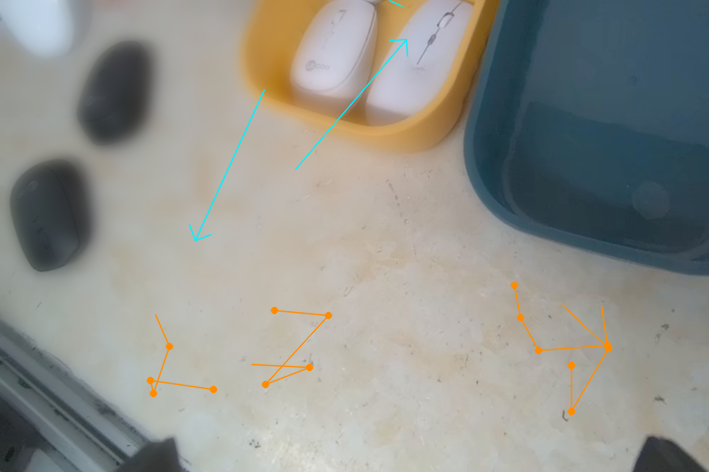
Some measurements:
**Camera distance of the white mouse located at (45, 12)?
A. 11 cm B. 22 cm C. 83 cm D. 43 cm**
B

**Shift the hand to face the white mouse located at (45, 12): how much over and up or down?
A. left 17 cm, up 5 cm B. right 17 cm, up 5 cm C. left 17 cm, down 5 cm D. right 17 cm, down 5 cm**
A

